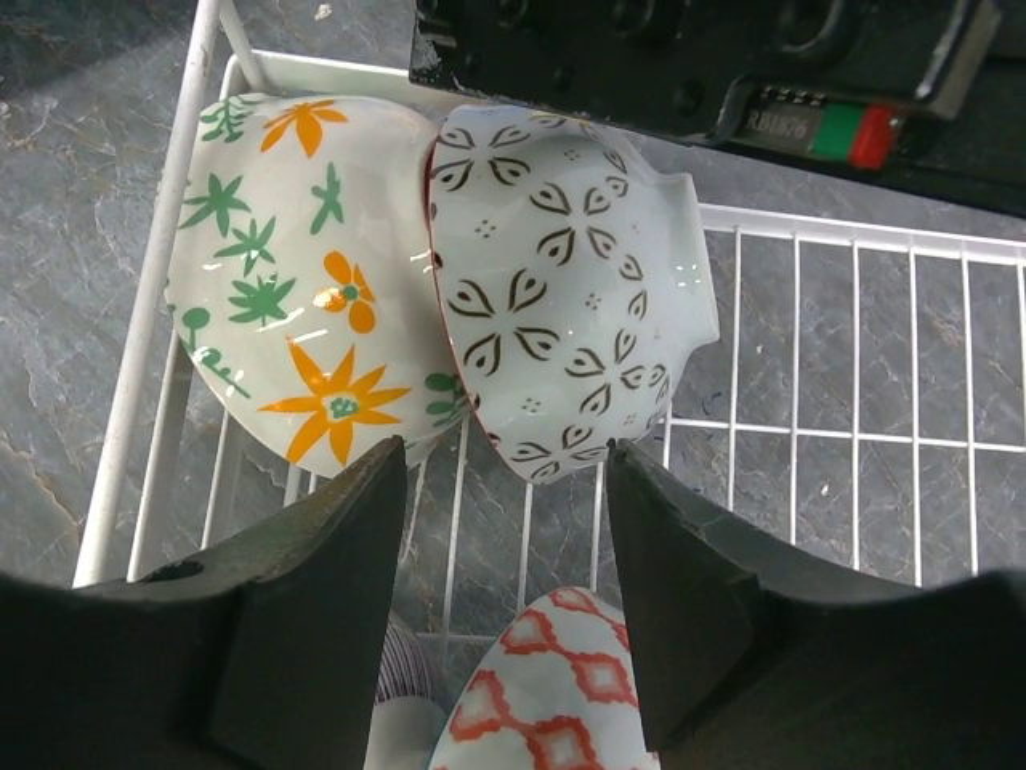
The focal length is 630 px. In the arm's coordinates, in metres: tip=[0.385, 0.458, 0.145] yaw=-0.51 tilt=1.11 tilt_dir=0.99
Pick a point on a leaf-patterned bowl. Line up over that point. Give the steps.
Leaf-patterned bowl: at (579, 303)
Where the gripper would land: (497, 463)
Offset right in the image ≈ 0.015 m
Offset up in the image ≈ 0.033 m
Image right, in the arm's axes = (cos(yaw), sin(yaw)) = (cos(-0.51), sin(-0.51)) = (0.873, -0.488)
Image up, in the arm's axes = (-sin(yaw), cos(yaw)) = (0.488, 0.873)
Move = offset right × image right + offset up × image up = 0.015 × (0.873, -0.488) + 0.033 × (0.488, 0.873) = (0.029, 0.021) m
Goal = tip + move = (0.385, 0.458) + (0.029, 0.021) = (0.414, 0.479) m
Length of the move = √(0.029² + 0.021²) = 0.036 m
Lined up to begin with (within 0.02 m)? 0.036 ≥ 0.02, so no
